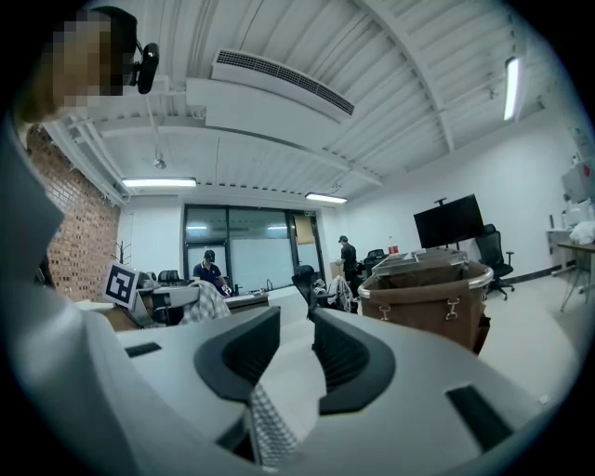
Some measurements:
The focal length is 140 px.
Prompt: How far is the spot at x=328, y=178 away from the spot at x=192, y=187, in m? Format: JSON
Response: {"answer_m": 2.96}

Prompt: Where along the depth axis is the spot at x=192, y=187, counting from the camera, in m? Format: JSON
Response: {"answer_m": 2.41}

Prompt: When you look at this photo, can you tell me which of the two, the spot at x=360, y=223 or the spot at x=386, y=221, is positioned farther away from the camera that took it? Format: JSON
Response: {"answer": "spot at x=360, y=223"}

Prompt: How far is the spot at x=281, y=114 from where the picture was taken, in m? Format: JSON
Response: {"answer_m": 1.16}

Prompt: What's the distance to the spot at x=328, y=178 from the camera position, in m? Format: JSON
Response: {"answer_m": 3.05}

